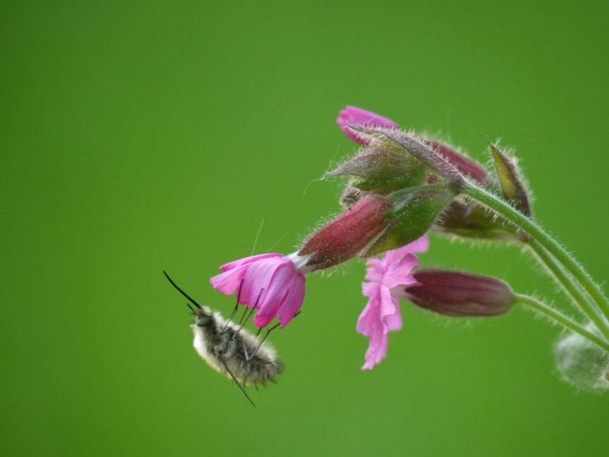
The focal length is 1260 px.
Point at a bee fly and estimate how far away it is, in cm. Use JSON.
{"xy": [231, 347], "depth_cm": 13.6}
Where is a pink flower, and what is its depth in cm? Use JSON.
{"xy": [384, 299], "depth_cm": 12.3}
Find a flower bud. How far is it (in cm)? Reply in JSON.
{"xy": [459, 294], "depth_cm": 13.4}
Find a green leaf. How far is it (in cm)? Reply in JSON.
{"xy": [411, 215], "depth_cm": 12.0}
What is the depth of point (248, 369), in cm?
13.7
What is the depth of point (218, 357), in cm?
13.7
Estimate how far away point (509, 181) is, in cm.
12.9
